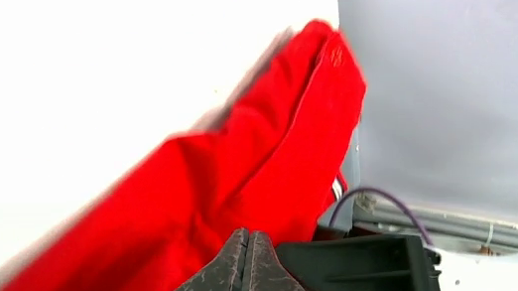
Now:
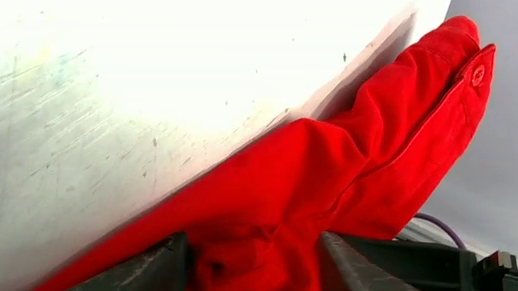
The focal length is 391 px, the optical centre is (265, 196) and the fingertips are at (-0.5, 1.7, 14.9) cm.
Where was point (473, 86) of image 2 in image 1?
[336, 66]
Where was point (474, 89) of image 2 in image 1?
[340, 68]
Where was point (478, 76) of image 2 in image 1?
[336, 57]
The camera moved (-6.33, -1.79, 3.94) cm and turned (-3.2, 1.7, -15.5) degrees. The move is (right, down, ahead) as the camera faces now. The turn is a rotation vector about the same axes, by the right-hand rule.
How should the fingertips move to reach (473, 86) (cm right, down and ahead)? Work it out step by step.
Match in image 1: (336, 66)
Lens distortion: small
Corrected for the turn = (336, 66) rotated by (3.2, -1.7, 15.5) degrees = (361, 65)
Disparity in x = 361 - 473 = -112 px
Pixels from centre = 361 - 265 = 96 px
Depth = (focal length * move right - pixels from centre * move ahead) / disparity = (391 * (-6.33) - 96 * 3.94) / (-112) = (-2475.03 - 378.24) / (-112) = -2853.27 / (-112) = 25.5 cm
Right of the camera ≈ 13.8 cm
Down from the camera ≈ -7.2 cm
From the fingertips = (right, down, depth) - fingertips = (13.8, -7.2, 25.5) - (-0.5, 1.7, 14.9) = (14.3, -8.9, 10.6) cm
Is that point where the fingertips would close? no
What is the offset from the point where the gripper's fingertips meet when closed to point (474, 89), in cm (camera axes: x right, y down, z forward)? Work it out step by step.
Match in image 1: (340, 68)
Lens distortion: small
Corrected for the turn = (340, 68) rotated by (3.2, -1.7, 15.5) degrees = (364, 68)
Disparity in x = 364 - 474 = -110 px
Pixels from centre = 364 - 265 = 99 px
Depth = (focal length * move right - pixels from centre * move ahead) / disparity = (391 * (-6.33) - 99 * 3.94) / (-110) = (-2475.03 - 390.06) / (-110) = -2865.09 / (-110) = 26.0 cm
Right of the camera ≈ 14.1 cm
Down from the camera ≈ -7.2 cm
From the fingertips = (right, down, depth) - fingertips = (14.1, -7.2, 26.0) - (-0.5, 1.7, 14.9) = (14.6, -8.9, 11.1) cm
Is that point where the fingertips would close? no
